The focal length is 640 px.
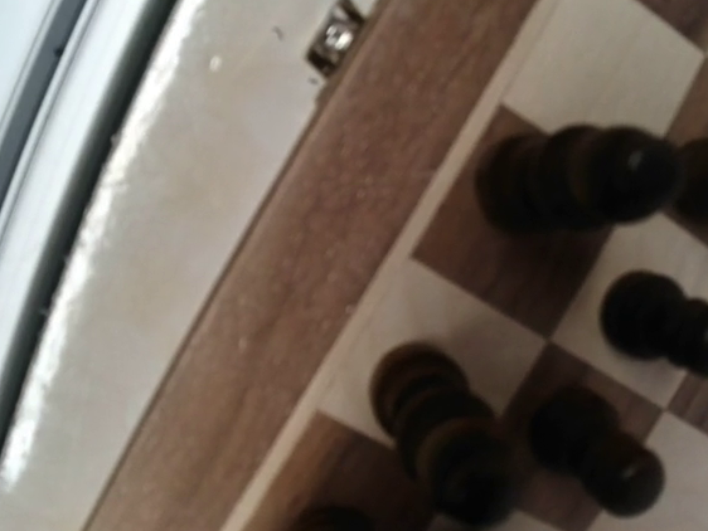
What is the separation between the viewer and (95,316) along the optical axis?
0.128 meters

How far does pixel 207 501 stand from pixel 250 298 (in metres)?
0.038

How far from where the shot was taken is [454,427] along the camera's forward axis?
0.251 ft

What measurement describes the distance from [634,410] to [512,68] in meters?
0.067

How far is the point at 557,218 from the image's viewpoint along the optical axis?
86 mm

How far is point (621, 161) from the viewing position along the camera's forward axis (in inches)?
2.69

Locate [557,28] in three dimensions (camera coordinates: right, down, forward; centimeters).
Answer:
(3.6, -4.1, 10.5)

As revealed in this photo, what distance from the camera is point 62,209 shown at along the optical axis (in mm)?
125

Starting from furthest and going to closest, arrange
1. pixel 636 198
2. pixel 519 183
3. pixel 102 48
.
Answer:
pixel 102 48 → pixel 519 183 → pixel 636 198

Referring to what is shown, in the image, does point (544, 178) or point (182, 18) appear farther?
point (182, 18)

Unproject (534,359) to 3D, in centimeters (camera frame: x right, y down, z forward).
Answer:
(3.2, 1.7, 11.2)

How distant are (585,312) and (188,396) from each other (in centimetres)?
7.2

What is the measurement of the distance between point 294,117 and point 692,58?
0.078 m

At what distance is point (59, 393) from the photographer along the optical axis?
12.9cm

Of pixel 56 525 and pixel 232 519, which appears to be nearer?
pixel 232 519

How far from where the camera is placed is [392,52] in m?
0.104

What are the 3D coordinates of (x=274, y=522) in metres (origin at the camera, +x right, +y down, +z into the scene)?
(-0.014, 0.047, 0.112)

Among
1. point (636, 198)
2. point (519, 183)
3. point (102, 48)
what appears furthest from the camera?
point (102, 48)

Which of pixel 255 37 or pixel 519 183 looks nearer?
pixel 519 183

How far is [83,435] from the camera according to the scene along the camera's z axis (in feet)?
0.430

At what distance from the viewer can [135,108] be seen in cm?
12.3

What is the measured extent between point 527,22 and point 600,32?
0.014 metres
